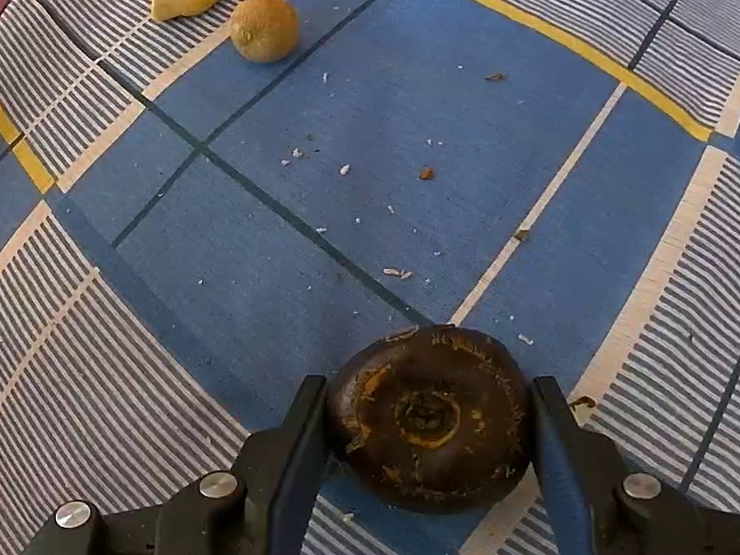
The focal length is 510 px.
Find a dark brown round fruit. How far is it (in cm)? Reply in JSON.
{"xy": [427, 408], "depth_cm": 10.4}
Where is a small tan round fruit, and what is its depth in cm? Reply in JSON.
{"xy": [263, 26], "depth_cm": 14.6}
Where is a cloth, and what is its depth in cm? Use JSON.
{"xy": [719, 196], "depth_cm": 14.4}
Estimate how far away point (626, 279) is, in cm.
13.4
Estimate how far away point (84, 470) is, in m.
0.109
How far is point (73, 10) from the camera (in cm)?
16.7
